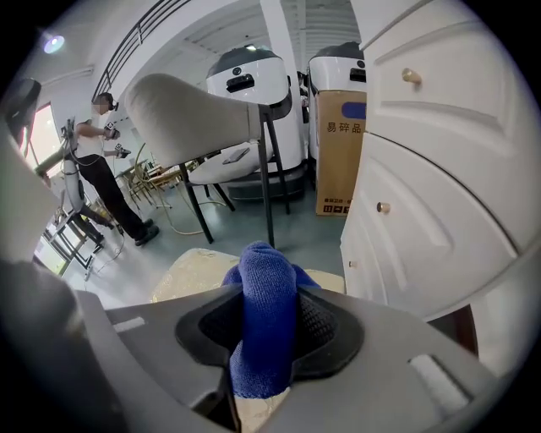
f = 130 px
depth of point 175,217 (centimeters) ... 115.2
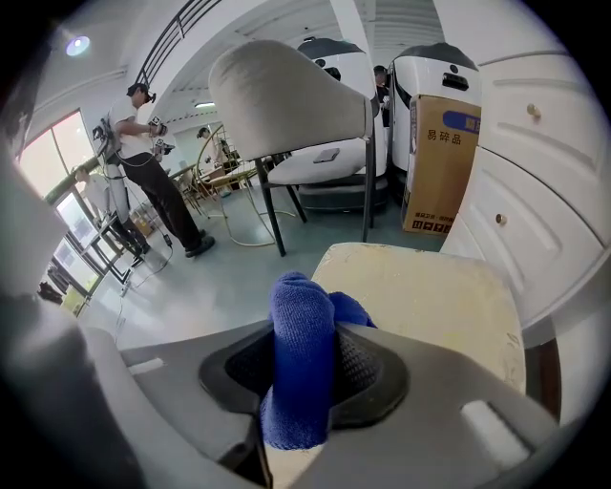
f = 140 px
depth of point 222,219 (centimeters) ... 146.9
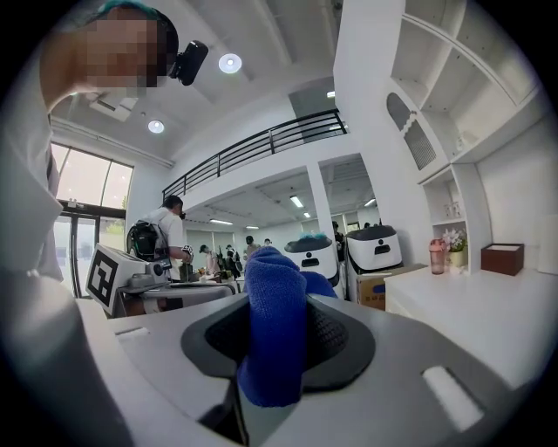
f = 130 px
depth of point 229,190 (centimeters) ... 264.2
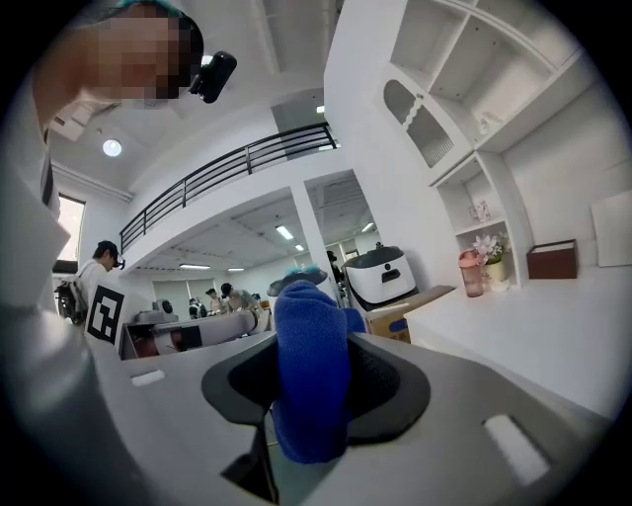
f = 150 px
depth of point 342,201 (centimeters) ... 335.4
